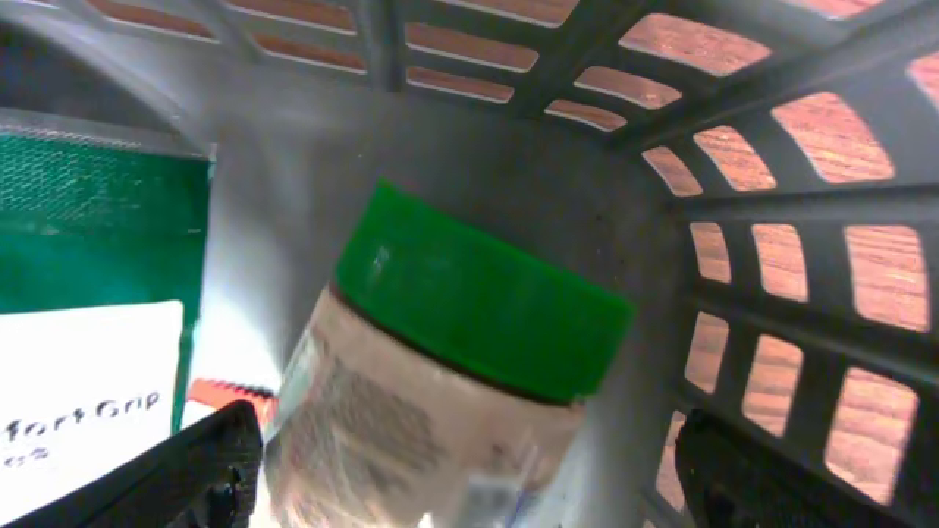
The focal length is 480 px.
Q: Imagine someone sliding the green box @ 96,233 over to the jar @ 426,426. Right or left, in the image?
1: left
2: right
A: 2
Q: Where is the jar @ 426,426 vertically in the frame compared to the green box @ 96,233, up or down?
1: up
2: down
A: 2
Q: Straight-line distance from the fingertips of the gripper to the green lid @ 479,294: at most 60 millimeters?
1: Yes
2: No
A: 1
